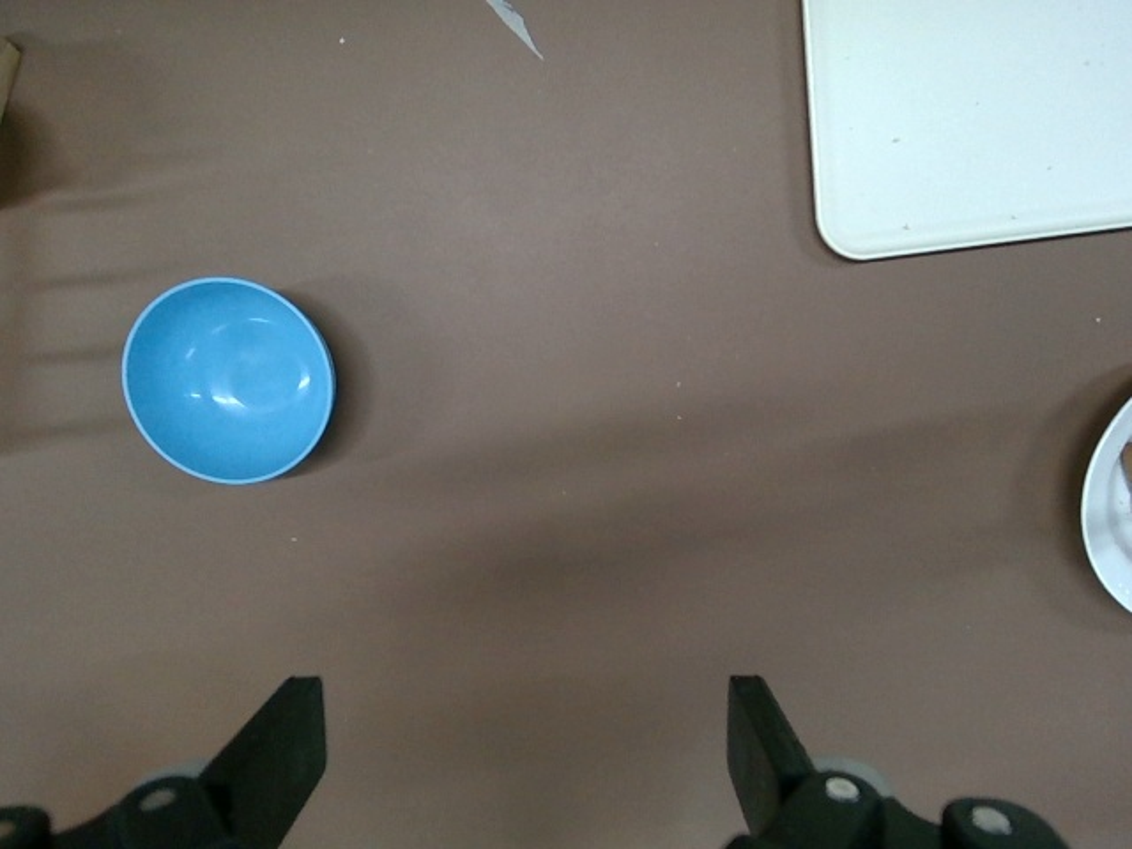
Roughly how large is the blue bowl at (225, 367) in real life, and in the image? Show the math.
Actual span ≈ 13.4 cm
Edges: (228, 278), (228, 481)
Span in pixels = 481 − 278 = 203 px
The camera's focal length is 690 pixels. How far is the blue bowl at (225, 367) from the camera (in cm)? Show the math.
Distance from the camera = focal length × actual span ÷ span in pixels = 690 × 13.4 ÷ 203 = 45.5 cm
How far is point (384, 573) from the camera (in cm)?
52.0
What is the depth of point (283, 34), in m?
0.45
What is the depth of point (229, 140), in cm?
46.4
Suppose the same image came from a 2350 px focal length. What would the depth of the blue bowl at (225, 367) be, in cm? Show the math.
Distance from the camera = focal length × actual span ÷ span in pixels = 2350 × 13.4 ÷ 203 = 155.1 cm
